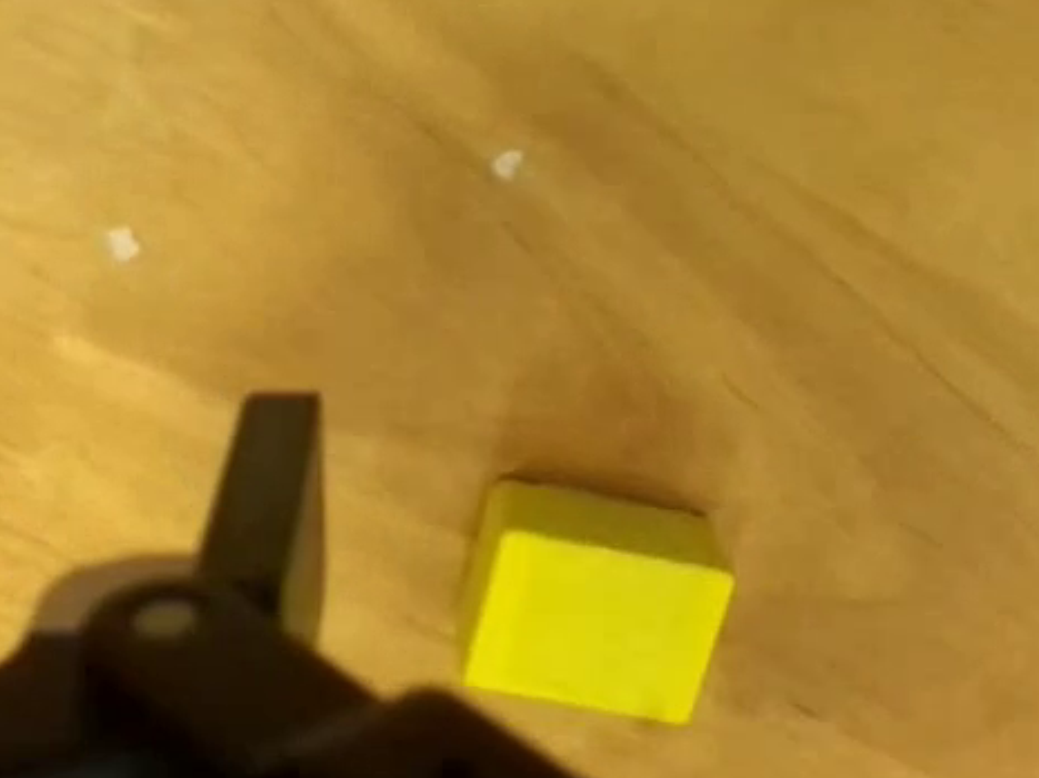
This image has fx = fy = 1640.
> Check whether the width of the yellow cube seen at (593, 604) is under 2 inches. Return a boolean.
True
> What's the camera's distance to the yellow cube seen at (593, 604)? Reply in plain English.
The yellow cube seen at (593, 604) is at a depth of 9.8 inches.
